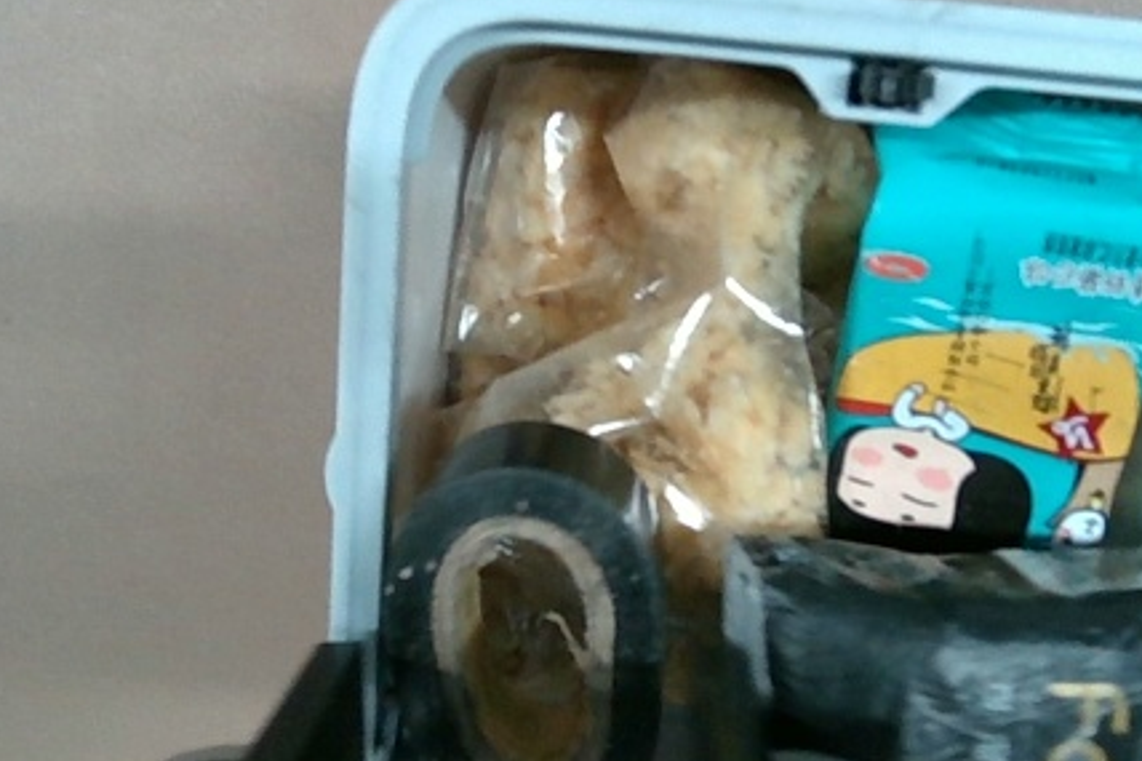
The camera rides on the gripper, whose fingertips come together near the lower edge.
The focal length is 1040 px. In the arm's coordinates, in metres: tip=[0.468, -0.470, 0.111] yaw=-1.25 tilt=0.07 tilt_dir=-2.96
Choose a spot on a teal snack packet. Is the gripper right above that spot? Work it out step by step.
Teal snack packet: at (1023, 241)
Going straight down, the gripper lands at: (525, 744)
Offset right in the image ≈ 0.077 m
Offset up in the image ≈ 0.078 m
Image right, in the arm's axes = (cos(yaw), sin(yaw)) = (cos(-1.25), sin(-1.25)) = (0.315, -0.949)
Image up, in the arm's axes = (-sin(yaw), cos(yaw)) = (0.949, 0.315)
Move = offset right · image right + offset up · image up = 0.077 · (0.315, -0.949) + 0.078 · (0.949, 0.315) = (0.098, -0.049) m
Target = tip + move = (0.468, -0.470) + (0.098, -0.049) = (0.566, -0.519) m
Length of the move = √(0.098² + (-0.049)²) = 0.110 m
Lined up (within 0.02 m)? 0.110 ≥ 0.02, so no
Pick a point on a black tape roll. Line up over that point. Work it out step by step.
Black tape roll: at (524, 594)
Going straight down, the gripper lands at: (525, 744)
Offset right in the image ≈ 0.001 m
Offset up in the image ≈ 0.029 m
Image right, in the arm's axes = (cos(yaw), sin(yaw)) = (cos(-1.25), sin(-1.25)) = (0.315, -0.949)
Image up, in the arm's axes = (-sin(yaw), cos(yaw)) = (0.949, 0.315)
Move = offset right · image right + offset up · image up = 0.001 · (0.315, -0.949) + 0.029 · (0.949, 0.315) = (0.028, 0.008) m
Target = tip + move = (0.468, -0.470) + (0.028, 0.008) = (0.496, -0.462) m
Length of the move = √(0.028² + 0.008²) = 0.029 m
Already lined up (within 0.02 m)? 0.029 ≥ 0.02, so no
